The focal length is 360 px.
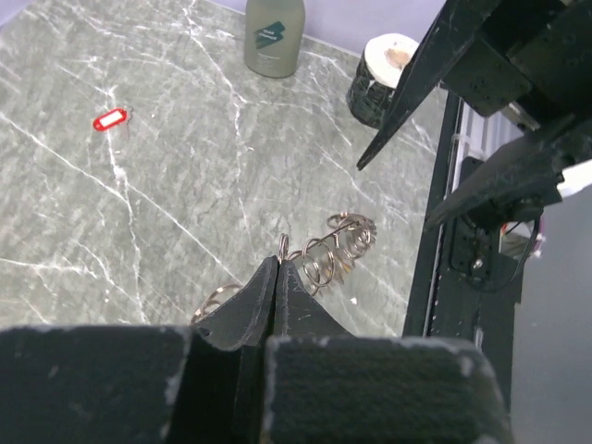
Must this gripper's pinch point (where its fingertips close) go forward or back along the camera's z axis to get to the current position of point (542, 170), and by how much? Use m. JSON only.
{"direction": "forward", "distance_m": 0.027}

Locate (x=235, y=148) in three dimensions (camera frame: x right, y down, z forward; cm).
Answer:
(-8.8, -11.2, 53.4)

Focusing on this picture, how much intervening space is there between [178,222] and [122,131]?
0.539ft

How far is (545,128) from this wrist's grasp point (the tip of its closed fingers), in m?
0.15

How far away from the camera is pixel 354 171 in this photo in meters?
0.55

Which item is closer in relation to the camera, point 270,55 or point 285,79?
point 270,55

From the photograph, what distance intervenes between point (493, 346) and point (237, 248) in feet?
1.19

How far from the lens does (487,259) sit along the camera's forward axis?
0.52 m

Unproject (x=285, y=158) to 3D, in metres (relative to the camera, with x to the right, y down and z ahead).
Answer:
(-0.014, -0.098, 0.541)

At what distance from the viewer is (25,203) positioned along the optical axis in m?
0.46

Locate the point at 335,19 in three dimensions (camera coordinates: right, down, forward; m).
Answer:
(0.074, -0.372, 0.654)

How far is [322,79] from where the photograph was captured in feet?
2.01

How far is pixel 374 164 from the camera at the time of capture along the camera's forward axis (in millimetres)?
562

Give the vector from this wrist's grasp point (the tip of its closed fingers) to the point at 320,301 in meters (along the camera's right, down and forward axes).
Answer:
(0.039, 0.081, 0.319)

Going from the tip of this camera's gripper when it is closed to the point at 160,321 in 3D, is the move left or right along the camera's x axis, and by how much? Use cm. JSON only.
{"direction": "left", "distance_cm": 15.4}

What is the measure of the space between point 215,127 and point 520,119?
1.388ft

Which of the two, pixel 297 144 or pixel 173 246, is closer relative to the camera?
pixel 173 246

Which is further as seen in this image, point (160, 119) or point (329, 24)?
point (329, 24)

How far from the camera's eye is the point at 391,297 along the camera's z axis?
0.48m

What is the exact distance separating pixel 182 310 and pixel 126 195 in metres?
0.17

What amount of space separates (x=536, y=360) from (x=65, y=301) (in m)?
0.60

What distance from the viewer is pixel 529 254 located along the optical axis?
1.752ft

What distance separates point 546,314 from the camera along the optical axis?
50.6 cm

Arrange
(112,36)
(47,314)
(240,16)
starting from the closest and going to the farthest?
1. (47,314)
2. (112,36)
3. (240,16)

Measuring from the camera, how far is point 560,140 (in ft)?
0.54

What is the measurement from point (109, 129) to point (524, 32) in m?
0.51

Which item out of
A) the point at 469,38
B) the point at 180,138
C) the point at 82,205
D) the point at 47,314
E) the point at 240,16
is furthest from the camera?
the point at 240,16
